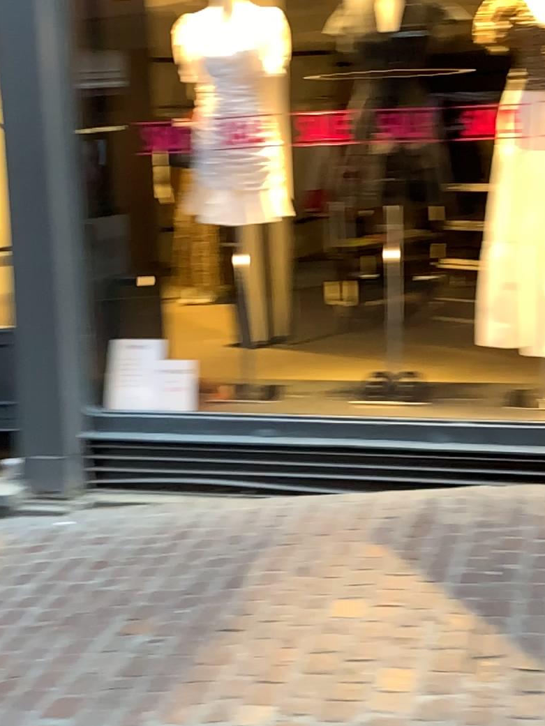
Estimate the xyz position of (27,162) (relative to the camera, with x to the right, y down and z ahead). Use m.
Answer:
(-0.97, -0.79, 4.41)

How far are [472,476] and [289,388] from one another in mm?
832

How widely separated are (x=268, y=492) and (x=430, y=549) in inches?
39.9

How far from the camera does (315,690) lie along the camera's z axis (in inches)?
110

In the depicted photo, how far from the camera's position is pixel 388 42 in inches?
169

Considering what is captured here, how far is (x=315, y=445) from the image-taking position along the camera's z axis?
4.37 meters

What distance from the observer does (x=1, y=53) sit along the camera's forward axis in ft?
14.0

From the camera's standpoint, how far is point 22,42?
4.28 metres

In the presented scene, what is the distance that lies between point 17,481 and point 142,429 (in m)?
0.57

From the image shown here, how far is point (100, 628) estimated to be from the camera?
11.0ft

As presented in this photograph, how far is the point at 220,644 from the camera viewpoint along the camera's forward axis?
3129mm

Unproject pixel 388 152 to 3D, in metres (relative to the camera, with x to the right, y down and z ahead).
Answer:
(0.46, -0.83, 4.33)

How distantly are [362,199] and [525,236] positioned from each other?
0.66 m

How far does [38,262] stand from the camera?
14.8 ft

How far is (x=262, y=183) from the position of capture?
4521 mm

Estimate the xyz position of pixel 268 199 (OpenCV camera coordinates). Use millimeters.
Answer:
(-18, -672, 4555)
